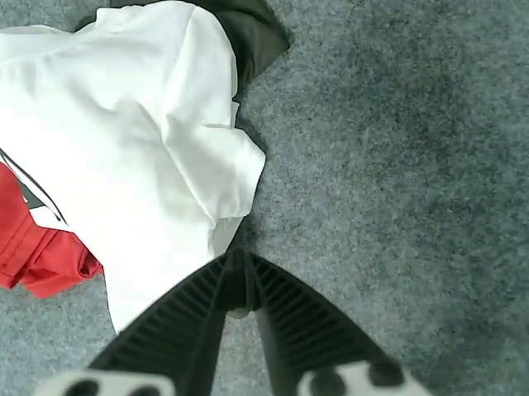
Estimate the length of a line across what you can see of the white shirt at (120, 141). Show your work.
True span ≈ 12.5 cm
Edges: (44, 190), (234, 69)
Span in pixels = √((234 − 44)² + (190 − 69)²) = 225 px
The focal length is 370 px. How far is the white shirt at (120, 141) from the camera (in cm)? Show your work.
Distance from the camera = focal length × true span / span in pixels = 370 × 12.5 / 225 = 20.6 cm
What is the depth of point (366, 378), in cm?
7.5
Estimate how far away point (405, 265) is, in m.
0.255
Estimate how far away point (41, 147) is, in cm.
18.9
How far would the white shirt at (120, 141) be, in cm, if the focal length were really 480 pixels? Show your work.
Distance from the camera = focal length × true span / span in pixels = 480 × 12.5 / 225 = 26.7 cm
